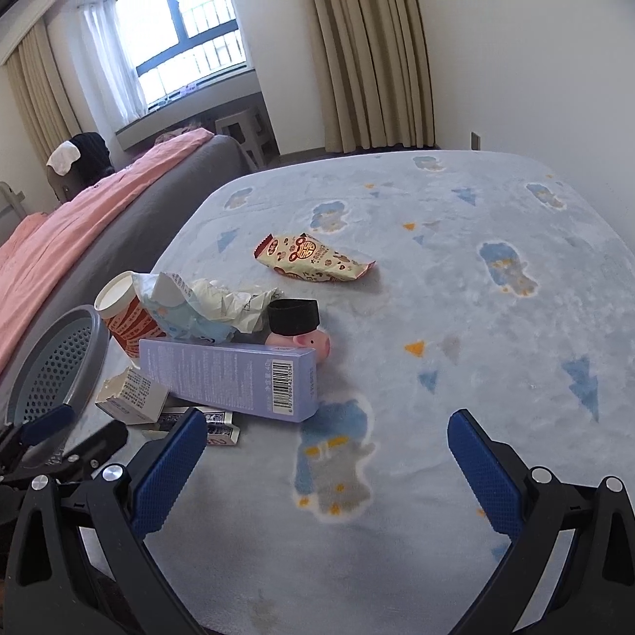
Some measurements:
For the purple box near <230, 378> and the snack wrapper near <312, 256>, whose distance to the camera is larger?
snack wrapper

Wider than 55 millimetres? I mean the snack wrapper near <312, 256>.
Nope

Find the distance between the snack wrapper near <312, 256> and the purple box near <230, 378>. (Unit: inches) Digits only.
5.7

